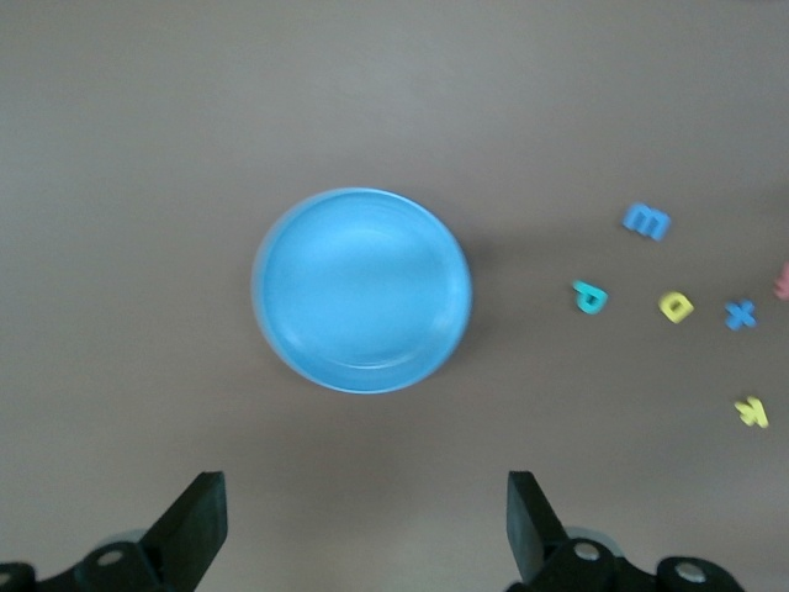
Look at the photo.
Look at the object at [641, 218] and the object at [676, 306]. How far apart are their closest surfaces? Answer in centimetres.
5.5 centimetres
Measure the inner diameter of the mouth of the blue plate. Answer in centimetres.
18.8 centimetres
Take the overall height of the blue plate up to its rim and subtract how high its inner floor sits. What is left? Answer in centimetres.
2.0 centimetres
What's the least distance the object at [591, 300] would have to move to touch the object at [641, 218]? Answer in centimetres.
6.1 centimetres
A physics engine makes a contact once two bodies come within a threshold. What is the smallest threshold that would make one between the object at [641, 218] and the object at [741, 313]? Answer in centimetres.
9.9 centimetres
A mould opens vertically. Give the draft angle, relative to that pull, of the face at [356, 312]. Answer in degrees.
88°
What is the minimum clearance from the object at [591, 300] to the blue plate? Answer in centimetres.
10.4 centimetres
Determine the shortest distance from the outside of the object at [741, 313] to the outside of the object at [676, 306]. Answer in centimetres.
3.1 centimetres
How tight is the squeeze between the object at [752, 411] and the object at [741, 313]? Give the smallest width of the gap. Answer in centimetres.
7.9 centimetres
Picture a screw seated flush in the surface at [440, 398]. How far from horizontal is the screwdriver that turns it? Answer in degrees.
90°
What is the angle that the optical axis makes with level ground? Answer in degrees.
75°
